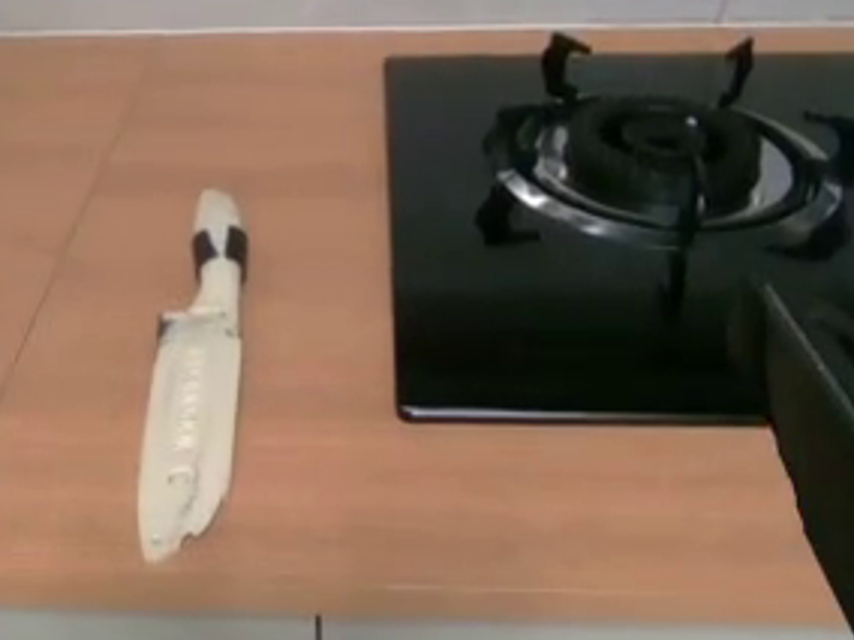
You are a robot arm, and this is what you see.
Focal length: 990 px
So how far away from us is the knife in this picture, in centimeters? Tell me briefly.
The camera is 43.5 centimeters from the knife.
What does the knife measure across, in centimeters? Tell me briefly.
3.8 centimeters
